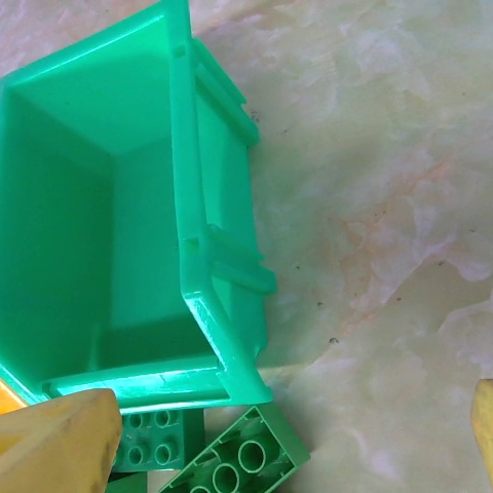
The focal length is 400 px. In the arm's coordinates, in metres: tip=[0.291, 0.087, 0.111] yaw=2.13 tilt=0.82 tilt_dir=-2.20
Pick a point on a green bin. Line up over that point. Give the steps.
Green bin: at (118, 277)
Where the gripper would land: (377, 389)
Offset right in the picture ≈ -0.153 m
Offset up in the picture ≈ 0.066 m
Picture right, in the arm's axes = (cos(yaw), sin(yaw)) = (cos(2.13), sin(2.13)) = (-0.531, 0.848)
Picture up, in the arm's axes = (-sin(yaw), cos(yaw)) = (-0.848, -0.531)
Move = offset right × picture right + offset up × picture up = -0.153 × (-0.531, 0.848) + 0.066 × (-0.848, -0.531) = (0.025, -0.165) m
Target = tip + move = (0.291, 0.087) + (0.025, -0.165) = (0.316, -0.078) m
Distance to move = √(0.025² + (-0.165)²) = 0.167 m
Lined up to begin with (within 0.02 m)? 0.167 ≥ 0.02, so no
